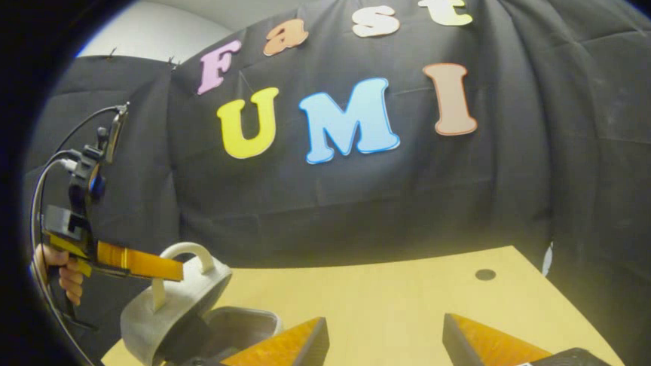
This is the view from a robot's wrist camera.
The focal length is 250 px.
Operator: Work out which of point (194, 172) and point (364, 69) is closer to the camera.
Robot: Point (364, 69).
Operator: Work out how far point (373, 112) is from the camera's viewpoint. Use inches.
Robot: 33.1 inches.
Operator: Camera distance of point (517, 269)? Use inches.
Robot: 17.2 inches.
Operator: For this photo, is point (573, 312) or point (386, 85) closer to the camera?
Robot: Point (573, 312).
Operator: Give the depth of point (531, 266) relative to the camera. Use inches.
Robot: 16.6 inches.
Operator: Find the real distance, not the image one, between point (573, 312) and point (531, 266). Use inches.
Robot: 9.3 inches.
